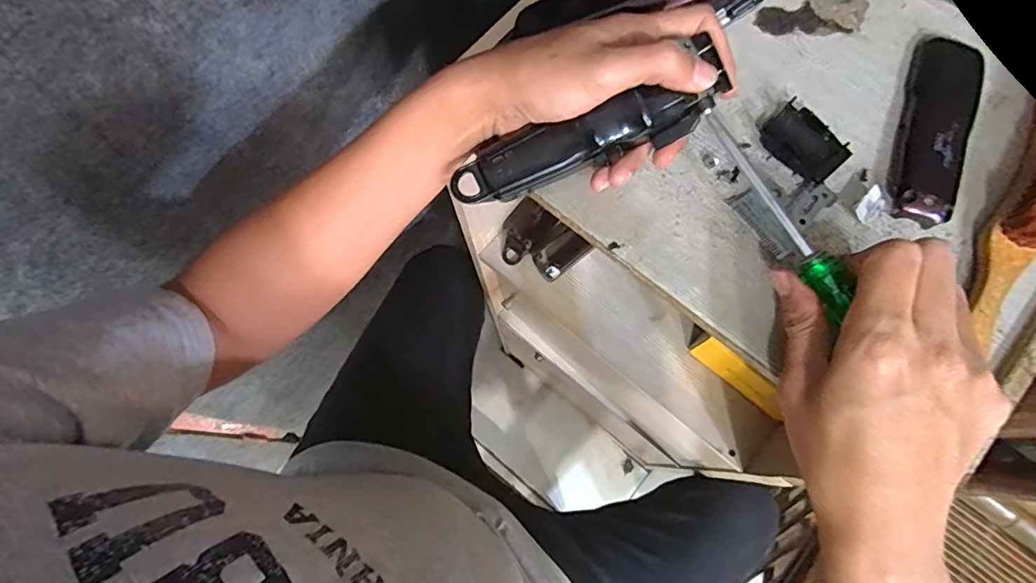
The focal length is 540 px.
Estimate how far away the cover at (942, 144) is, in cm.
35.3
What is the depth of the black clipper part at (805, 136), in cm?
35.4
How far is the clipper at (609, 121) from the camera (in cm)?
33.2
